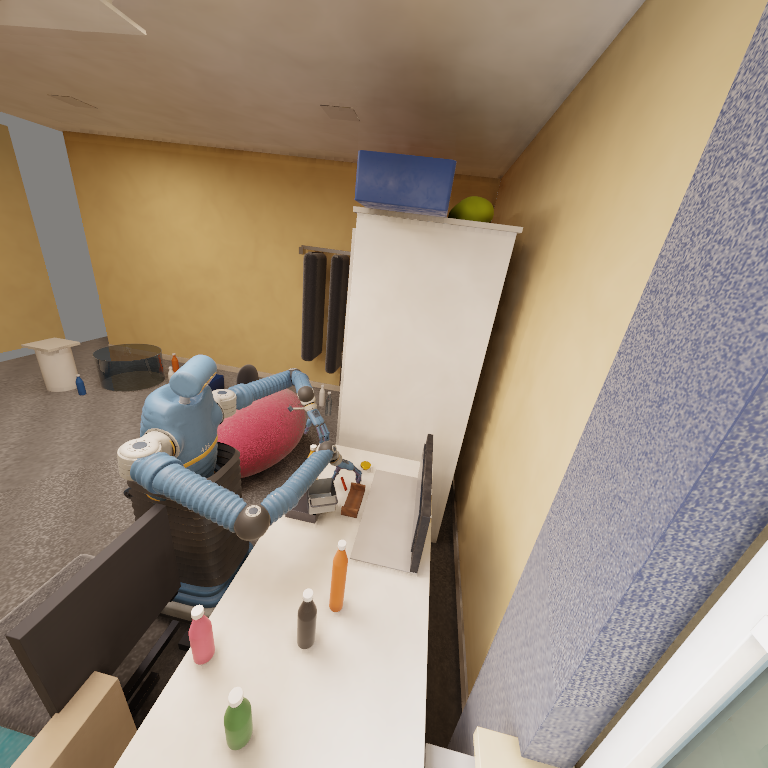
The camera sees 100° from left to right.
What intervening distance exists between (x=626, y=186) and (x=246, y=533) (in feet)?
5.049

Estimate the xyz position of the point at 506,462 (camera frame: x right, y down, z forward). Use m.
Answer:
(0.579, 0.371, 1.506)

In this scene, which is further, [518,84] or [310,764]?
[518,84]

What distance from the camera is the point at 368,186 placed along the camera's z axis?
1326 mm

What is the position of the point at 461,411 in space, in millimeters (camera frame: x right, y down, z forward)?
(461, 163, 1894)

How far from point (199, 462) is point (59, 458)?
218.1 cm

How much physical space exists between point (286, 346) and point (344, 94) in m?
2.945

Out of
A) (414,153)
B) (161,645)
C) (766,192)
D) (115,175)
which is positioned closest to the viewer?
(766,192)

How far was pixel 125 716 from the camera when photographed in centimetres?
102.3

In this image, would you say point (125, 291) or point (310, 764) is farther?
point (125, 291)

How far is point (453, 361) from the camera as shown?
1790mm

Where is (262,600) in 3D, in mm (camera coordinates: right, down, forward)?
(-413, 736, 1083)

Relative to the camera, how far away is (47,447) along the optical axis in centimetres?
271.3

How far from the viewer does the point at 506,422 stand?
63.63 inches

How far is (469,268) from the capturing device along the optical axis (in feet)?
5.249

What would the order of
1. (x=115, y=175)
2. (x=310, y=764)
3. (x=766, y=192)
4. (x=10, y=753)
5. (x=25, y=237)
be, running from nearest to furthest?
(x=766, y=192), (x=310, y=764), (x=10, y=753), (x=115, y=175), (x=25, y=237)

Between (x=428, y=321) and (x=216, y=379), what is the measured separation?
317.9 cm

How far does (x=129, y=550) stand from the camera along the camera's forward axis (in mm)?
1022

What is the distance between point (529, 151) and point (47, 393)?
5.138 m

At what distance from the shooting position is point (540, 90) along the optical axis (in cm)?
155.2

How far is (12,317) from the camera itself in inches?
168.81

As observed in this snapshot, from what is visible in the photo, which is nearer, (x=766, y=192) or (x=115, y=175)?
(x=766, y=192)

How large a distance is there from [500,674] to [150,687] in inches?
58.60
